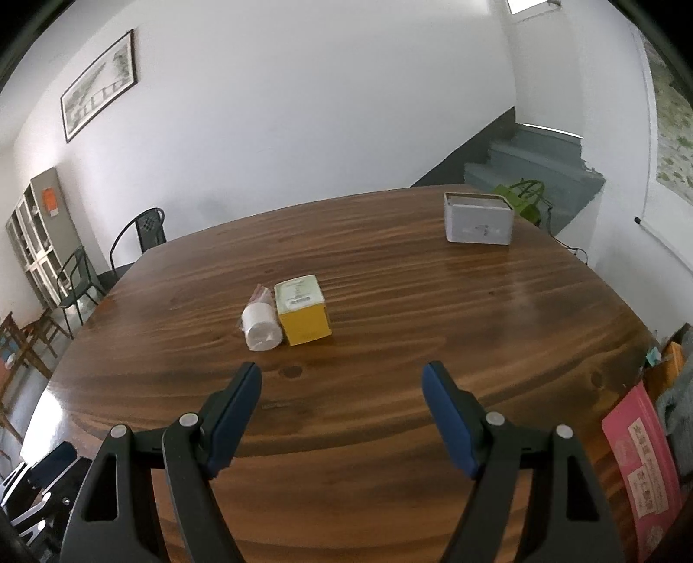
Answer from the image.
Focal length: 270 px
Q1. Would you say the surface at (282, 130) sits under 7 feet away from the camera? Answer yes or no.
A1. yes

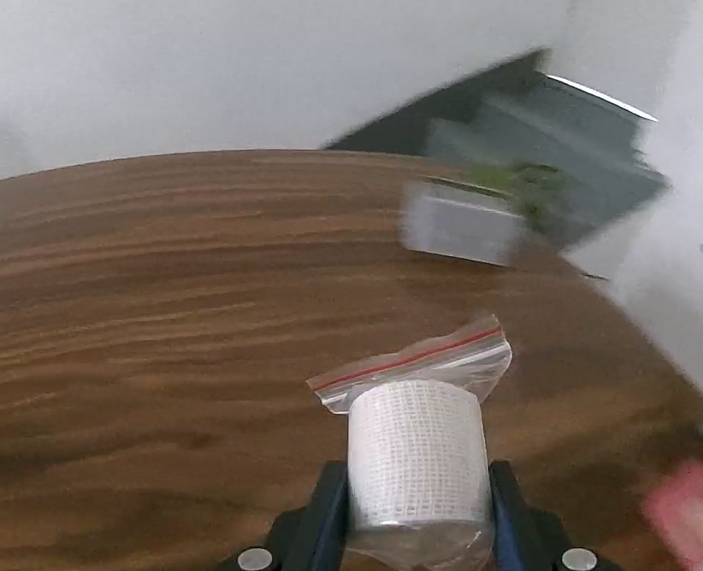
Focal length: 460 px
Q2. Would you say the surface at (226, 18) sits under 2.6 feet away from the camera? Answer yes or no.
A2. no

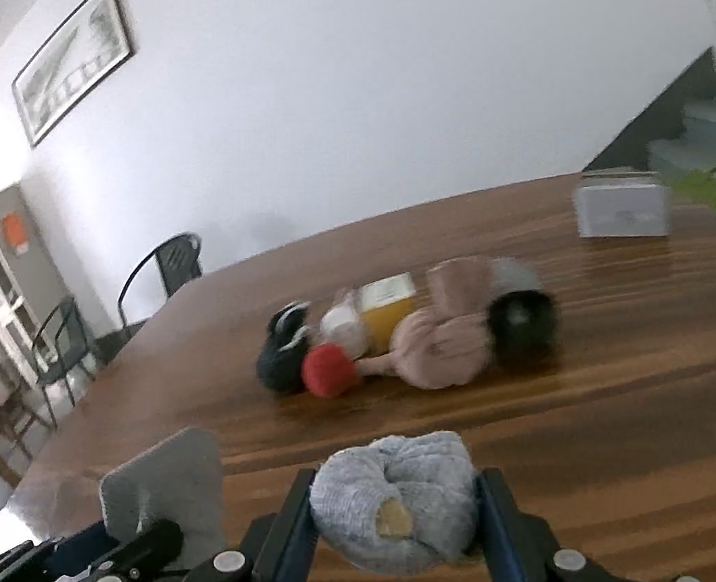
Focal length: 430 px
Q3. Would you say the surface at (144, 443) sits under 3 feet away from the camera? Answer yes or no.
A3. yes

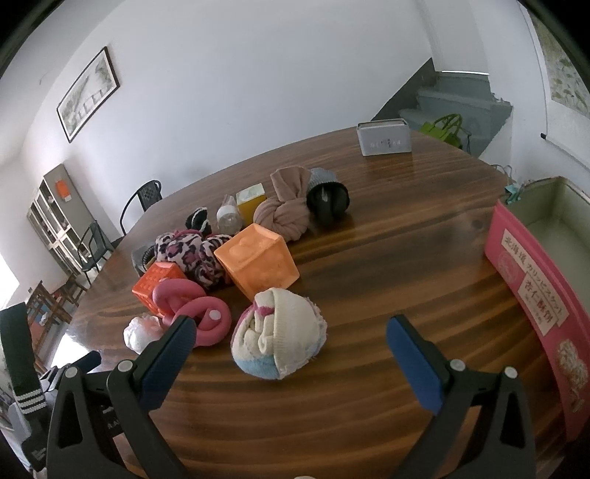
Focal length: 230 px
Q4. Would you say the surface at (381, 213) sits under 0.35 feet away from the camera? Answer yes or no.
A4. no

